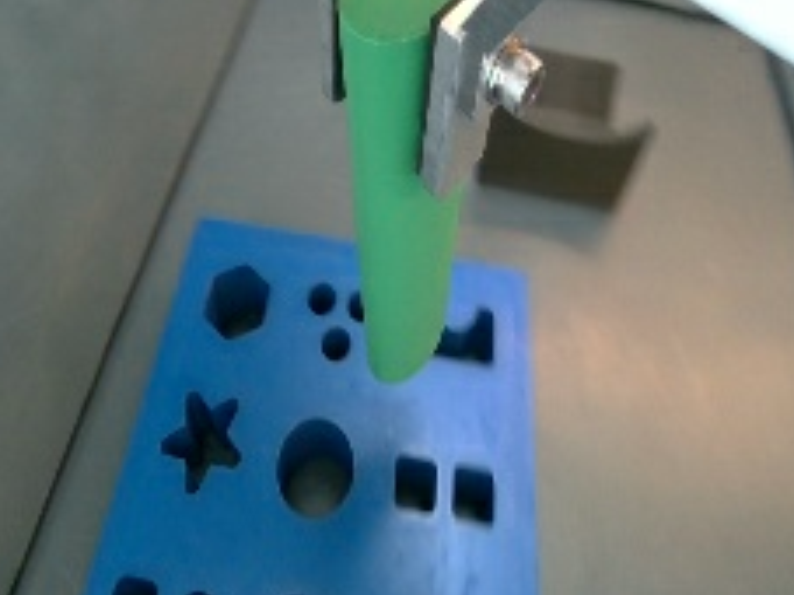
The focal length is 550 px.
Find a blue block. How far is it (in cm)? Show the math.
Pixel: (264, 386)
Endpoints: (131, 444), (533, 444)
Size in the image = 533 - 131 = 402 px
Real size ≈ 22.9 cm
Depth = focal length * real size / size in the image = 550 * 22.9 / 402 = 31.3 cm
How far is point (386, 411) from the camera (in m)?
0.321
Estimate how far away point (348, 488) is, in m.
0.344
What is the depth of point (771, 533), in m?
0.342
